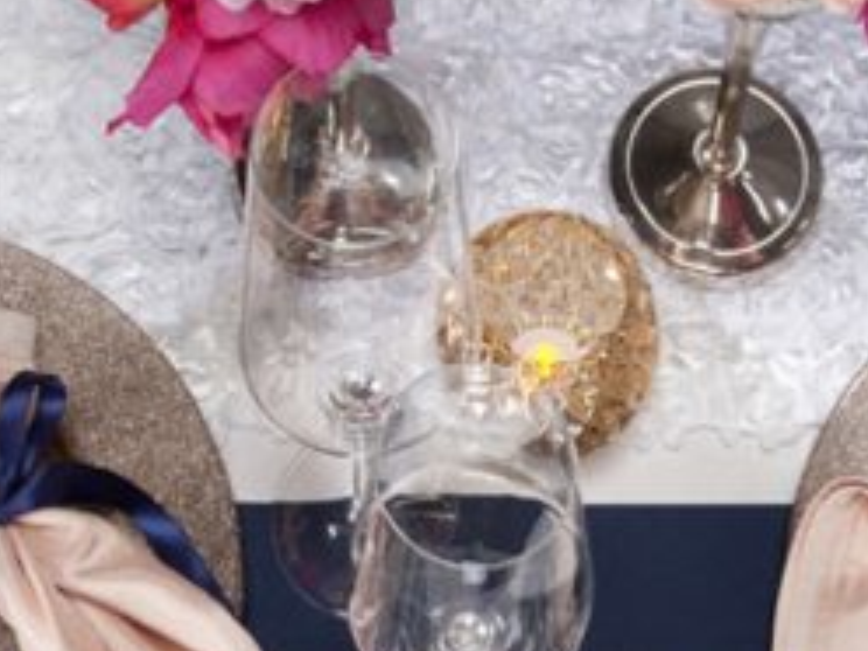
Estimate how far the point at (554, 337) lies from the wine glass at (344, 288) in the physical scene.
1) 0.21 meters
2) 0.12 meters
3) 0.67 meters
4) 0.38 meters
Answer:
2
So how far away from us is the wine glass at (344, 288) in this picture?
1) 2.24 meters
2) 0.59 meters
3) 0.30 meters
4) 1.15 meters
Answer:
4
The point at (222, 183) is how far from the camera?
1) 2.39 meters
2) 8.20 meters
3) 1.29 meters
4) 4.42 meters
Answer:
3
How far would I have to move to get from the point at (222, 183) to the point at (862, 460) in a straight line?
1) 0.29 meters
2) 0.17 meters
Answer:
1
